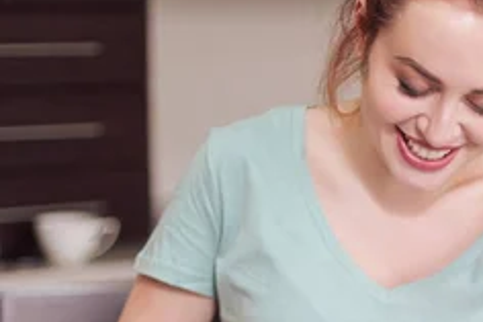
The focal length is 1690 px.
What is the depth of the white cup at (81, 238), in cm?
378.1
